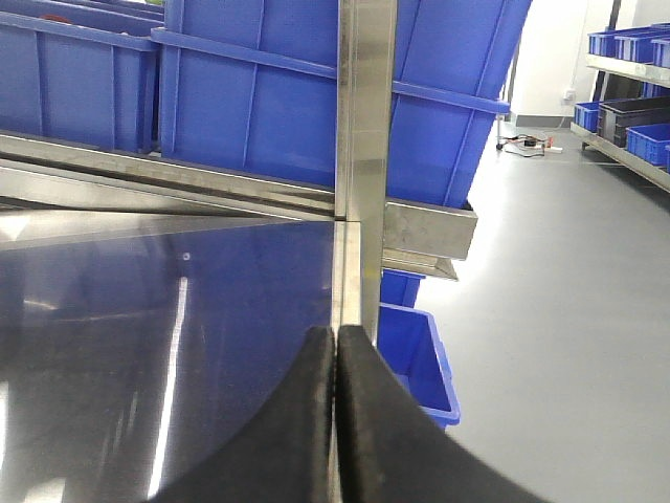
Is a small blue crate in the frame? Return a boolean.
True
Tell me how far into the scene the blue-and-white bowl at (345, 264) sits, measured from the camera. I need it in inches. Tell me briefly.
I can't see the blue-and-white bowl here.
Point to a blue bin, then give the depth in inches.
(273, 94), 27.4 inches
